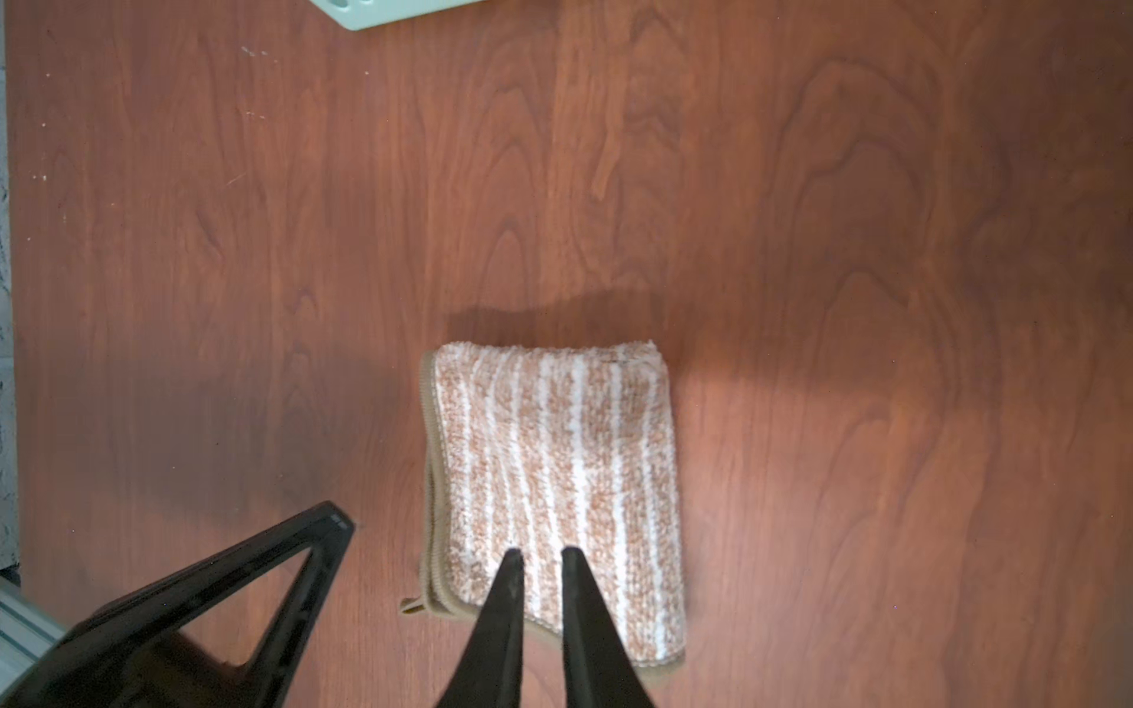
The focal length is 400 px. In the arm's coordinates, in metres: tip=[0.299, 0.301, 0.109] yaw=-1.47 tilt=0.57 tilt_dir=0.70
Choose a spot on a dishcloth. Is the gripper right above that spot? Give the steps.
Dishcloth: at (552, 463)
Spot straight below the gripper: (613, 484)
Offset right in the picture ~ -0.024 m
Offset up in the picture ~ 0.006 m
Picture right, in the arm's axes = (cos(yaw), sin(yaw)) = (cos(-1.47), sin(-1.47)) = (0.101, -0.995)
Picture up, in the arm's axes = (-sin(yaw), cos(yaw)) = (0.995, 0.101)
Move = offset right * picture right + offset up * picture up = -0.024 * (0.101, -0.995) + 0.006 * (0.995, 0.101) = (0.004, 0.024) m
Goal = tip + move = (0.299, 0.301) + (0.004, 0.024) = (0.303, 0.325) m
Length of the move = sqrt(0.004**2 + 0.024**2) = 0.024 m
Lined up (within 0.02 m)? 0.024 >= 0.02, so no
